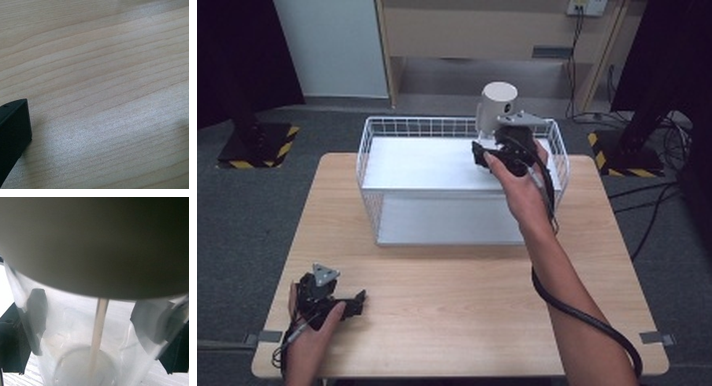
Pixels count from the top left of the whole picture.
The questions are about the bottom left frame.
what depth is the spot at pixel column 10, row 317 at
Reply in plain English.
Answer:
As far as I can tell, the spot at pixel column 10, row 317 is 2.9 in from the camera.
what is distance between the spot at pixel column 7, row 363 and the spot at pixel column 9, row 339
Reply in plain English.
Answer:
Between the spot at pixel column 7, row 363 and the spot at pixel column 9, row 339, the distance is 0.5 in.
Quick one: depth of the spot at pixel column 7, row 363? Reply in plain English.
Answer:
From the lens, the spot at pixel column 7, row 363 is about 2.8 in away.
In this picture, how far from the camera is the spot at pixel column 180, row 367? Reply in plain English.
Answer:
The spot at pixel column 180, row 367 lies at roughly 3.2 in from the camera.
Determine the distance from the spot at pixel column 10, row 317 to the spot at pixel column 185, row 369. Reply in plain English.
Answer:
The spot at pixel column 10, row 317 and the spot at pixel column 185, row 369 are 3.2 in apart.
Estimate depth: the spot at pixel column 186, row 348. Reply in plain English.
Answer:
The range from the camera to the spot at pixel column 186, row 348 is 3.1 in.
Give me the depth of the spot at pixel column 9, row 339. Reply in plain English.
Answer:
The depth of the spot at pixel column 9, row 339 is 2.7 in.
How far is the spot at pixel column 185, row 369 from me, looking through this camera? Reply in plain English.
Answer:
The depth at the spot at pixel column 185, row 369 is 3.2 in.
